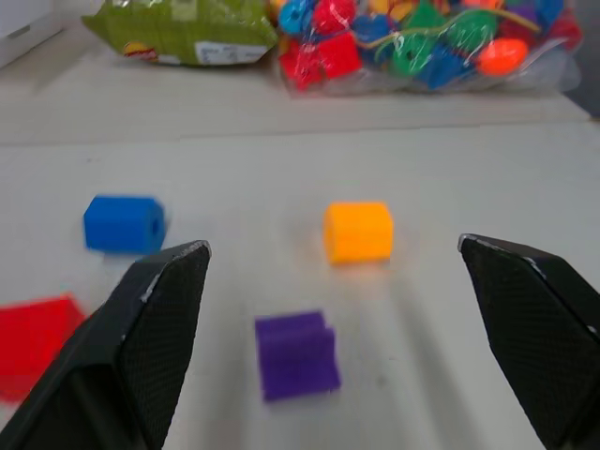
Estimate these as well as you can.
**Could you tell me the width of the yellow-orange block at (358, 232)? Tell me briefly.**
0.036 m, roughly.

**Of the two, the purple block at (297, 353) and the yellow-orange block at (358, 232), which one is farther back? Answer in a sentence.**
The yellow-orange block is farther.

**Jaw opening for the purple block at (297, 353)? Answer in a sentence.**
It measures about 0.030 m.

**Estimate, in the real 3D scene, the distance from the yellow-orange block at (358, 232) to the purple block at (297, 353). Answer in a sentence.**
They're about 0.068 m apart.

